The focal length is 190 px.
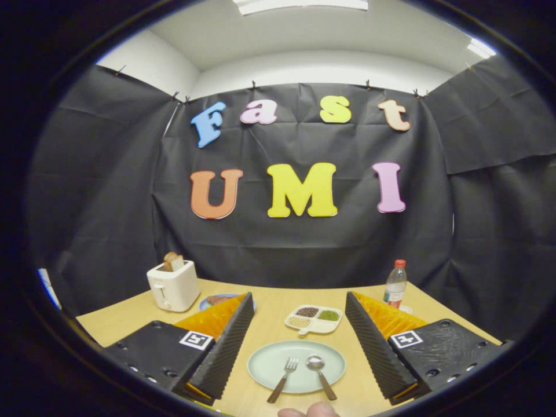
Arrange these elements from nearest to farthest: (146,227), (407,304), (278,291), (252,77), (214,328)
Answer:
(214,328), (407,304), (278,291), (146,227), (252,77)

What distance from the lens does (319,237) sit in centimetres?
90.6

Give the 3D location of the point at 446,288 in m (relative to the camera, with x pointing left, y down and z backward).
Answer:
(-0.979, 0.553, -0.657)

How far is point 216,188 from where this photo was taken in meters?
1.00

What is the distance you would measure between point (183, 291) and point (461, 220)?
4.429ft

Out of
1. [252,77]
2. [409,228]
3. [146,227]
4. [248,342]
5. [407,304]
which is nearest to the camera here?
[248,342]

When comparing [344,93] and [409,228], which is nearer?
[409,228]

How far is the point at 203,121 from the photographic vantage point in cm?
104.7

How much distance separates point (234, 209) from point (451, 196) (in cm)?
126.5

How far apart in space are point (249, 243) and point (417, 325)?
929 millimetres

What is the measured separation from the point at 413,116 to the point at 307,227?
3.614ft

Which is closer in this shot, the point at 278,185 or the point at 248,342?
the point at 248,342

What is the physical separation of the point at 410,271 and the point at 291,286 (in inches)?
26.92

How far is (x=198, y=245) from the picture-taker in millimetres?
972

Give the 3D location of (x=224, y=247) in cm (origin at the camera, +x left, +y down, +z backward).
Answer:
(29.4, 23.4, -96.4)

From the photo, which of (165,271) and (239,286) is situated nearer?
(165,271)

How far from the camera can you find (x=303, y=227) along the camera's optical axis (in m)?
0.93

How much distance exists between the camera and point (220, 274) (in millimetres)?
949

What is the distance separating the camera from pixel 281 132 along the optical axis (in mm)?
981

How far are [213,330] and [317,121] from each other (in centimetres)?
113.4

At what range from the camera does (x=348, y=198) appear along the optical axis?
2.967 ft

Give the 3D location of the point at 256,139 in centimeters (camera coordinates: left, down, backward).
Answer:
(13.1, -45.0, -99.6)

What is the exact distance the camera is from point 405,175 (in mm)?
843
